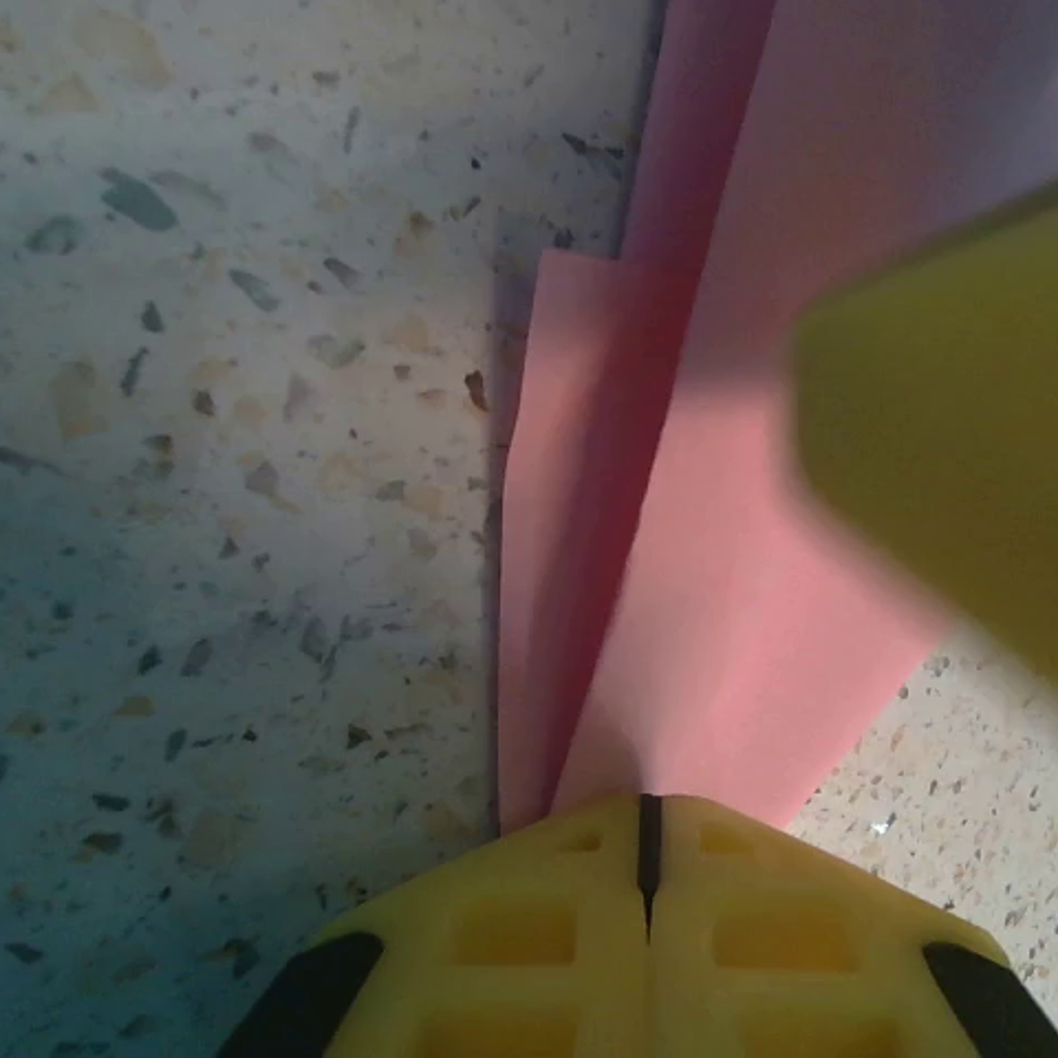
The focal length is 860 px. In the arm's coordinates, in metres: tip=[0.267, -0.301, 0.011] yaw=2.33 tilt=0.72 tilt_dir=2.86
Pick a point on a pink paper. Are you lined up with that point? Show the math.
Pink paper: at (759, 644)
Where the gripper would land if lowered vertically: (633, 831)
Offset right in the image ~ 0.019 m
Offset up in the image ~ 0.018 m
Image right, in the arm's axes = (cos(yaw), sin(yaw)) = (cos(2.33), sin(2.33)) = (-0.688, 0.725)
Image up, in the arm's axes = (-sin(yaw), cos(yaw)) = (-0.725, -0.688)
Move = offset right * image right + offset up * image up = 0.019 * (-0.688, 0.725) + 0.018 * (-0.725, -0.688) = (-0.026, 0.001) m
New position = tip + move = (0.267, -0.301) + (-0.026, 0.001) = (0.241, -0.300) m
Distance to move = sqrt((-0.026)**2 + 0.001**2) = 0.026 m
Lined up (within 0.02 m)? 0.026 >= 0.02, so no
